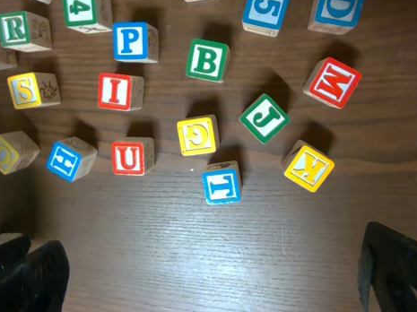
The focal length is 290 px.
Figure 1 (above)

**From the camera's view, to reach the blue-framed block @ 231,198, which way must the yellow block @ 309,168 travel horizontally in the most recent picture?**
left

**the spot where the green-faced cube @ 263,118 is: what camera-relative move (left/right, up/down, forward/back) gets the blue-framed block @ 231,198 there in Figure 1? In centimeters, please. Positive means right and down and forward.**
2.5, -6.8, -1.7

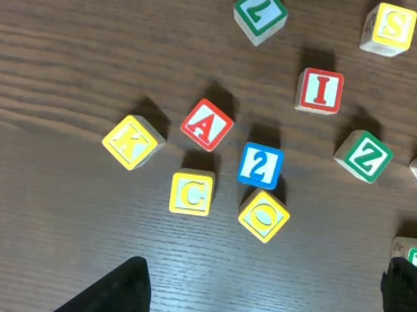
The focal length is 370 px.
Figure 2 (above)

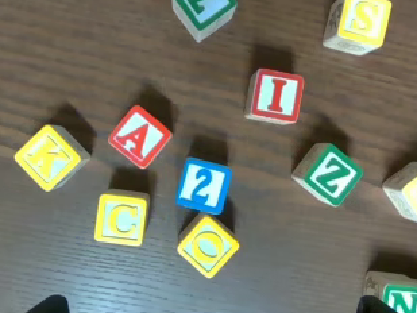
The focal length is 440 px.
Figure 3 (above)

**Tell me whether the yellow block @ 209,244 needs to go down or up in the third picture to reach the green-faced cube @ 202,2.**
up

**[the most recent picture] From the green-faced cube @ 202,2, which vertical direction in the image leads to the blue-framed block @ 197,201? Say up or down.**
down

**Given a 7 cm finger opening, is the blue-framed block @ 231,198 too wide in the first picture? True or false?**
false

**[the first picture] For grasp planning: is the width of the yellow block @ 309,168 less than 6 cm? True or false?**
true

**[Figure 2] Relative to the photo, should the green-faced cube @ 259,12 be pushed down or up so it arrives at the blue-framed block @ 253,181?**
down

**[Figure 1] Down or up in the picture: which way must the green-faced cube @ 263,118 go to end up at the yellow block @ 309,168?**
down

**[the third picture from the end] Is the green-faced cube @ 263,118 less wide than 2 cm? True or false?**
false

